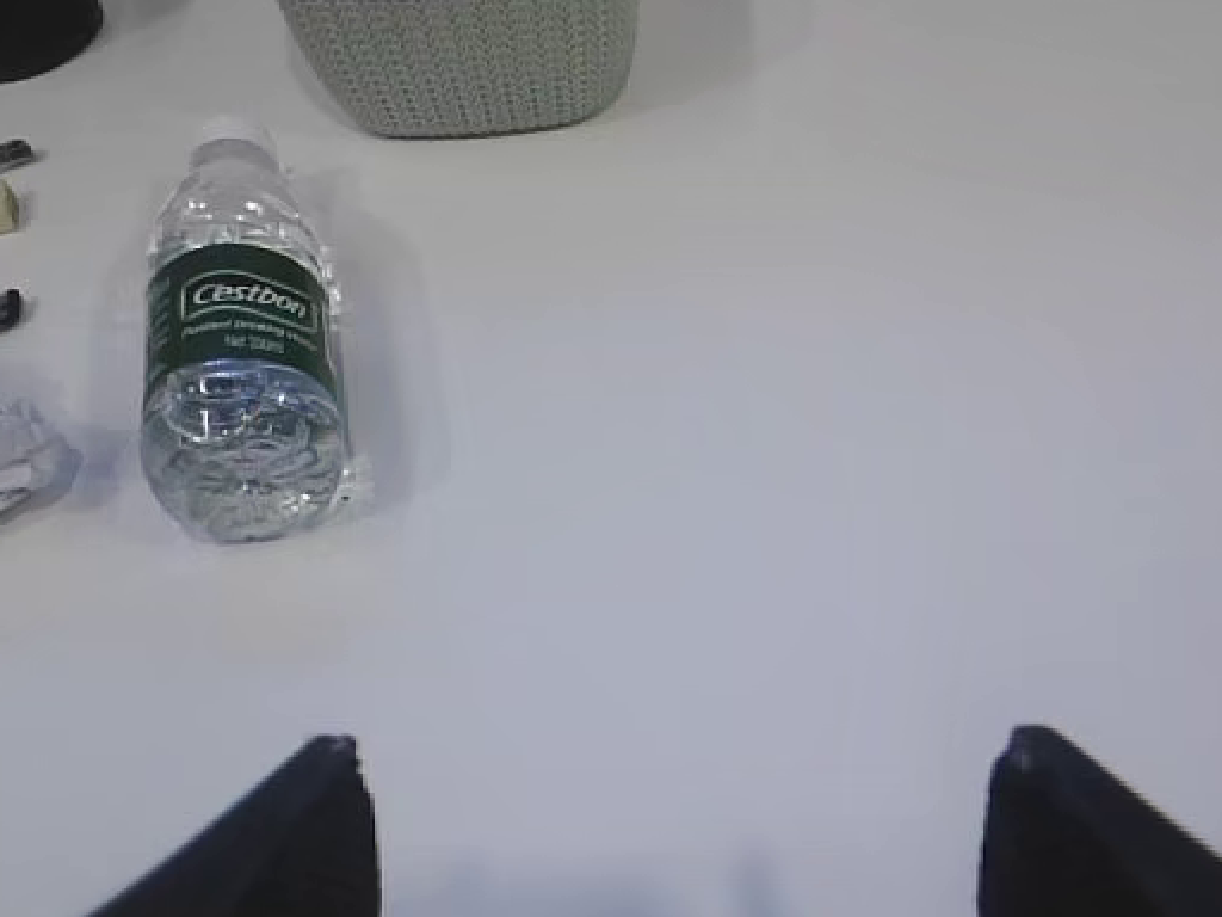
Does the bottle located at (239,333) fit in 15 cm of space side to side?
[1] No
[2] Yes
2
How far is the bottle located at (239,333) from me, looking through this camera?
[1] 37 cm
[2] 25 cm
1
